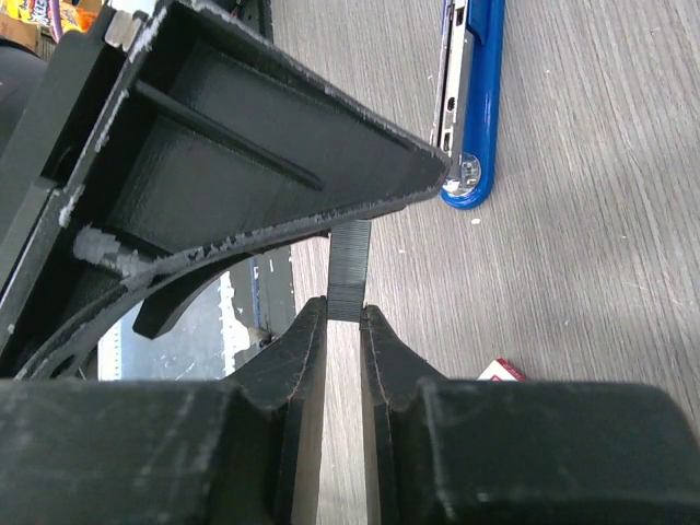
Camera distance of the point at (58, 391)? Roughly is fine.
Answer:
3 cm.
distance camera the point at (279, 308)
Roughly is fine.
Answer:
41 cm.
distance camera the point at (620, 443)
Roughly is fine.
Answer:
3 cm.
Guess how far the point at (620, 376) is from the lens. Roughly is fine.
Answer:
22 cm.
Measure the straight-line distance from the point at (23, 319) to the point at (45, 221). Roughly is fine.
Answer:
2 cm.
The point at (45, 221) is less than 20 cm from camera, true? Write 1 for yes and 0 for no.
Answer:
1
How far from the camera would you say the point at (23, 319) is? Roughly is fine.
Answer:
9 cm.
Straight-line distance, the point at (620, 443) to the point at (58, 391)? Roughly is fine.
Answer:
4 cm.
